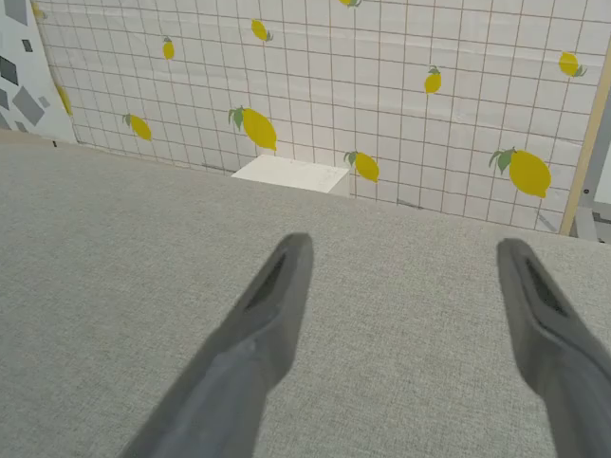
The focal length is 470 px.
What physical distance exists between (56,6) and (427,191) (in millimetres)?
929

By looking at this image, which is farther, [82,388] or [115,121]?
[115,121]

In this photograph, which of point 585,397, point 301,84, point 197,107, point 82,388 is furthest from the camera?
point 197,107

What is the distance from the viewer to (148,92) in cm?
112.9

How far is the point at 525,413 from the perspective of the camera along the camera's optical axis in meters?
0.23

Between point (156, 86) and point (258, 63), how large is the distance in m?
0.28

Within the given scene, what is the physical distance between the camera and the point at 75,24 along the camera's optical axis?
3.654 ft

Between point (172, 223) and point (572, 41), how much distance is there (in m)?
0.66

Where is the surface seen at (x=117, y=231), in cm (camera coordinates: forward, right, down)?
(41.5, -15.3, 0.2)

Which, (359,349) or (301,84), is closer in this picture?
(359,349)

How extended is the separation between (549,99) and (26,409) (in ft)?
2.59

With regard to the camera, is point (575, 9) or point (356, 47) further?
point (356, 47)

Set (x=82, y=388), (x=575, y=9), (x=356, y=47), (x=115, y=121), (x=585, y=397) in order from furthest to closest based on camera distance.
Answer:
(x=115, y=121)
(x=356, y=47)
(x=575, y=9)
(x=82, y=388)
(x=585, y=397)

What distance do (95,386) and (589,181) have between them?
0.97 meters

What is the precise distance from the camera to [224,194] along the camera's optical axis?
47.1 cm

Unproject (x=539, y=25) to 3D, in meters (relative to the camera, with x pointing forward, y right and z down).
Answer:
(0.683, 0.374, -0.330)

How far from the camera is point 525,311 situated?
80mm

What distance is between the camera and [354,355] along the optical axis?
27.9 cm

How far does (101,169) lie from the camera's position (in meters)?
0.54

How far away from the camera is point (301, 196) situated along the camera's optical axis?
0.46 m

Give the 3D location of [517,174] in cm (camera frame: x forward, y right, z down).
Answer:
(82.3, 39.8, -10.3)

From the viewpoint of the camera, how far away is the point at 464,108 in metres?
0.81

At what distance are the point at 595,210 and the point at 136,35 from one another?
1.09 meters
